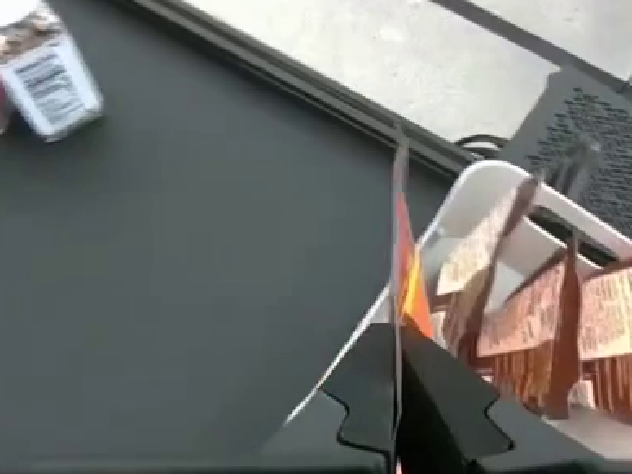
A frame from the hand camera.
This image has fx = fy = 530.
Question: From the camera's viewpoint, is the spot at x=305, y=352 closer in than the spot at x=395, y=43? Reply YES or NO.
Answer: YES

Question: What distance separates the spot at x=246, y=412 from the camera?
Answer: 1.0 feet

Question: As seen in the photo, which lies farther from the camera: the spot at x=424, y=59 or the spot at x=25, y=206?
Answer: the spot at x=424, y=59

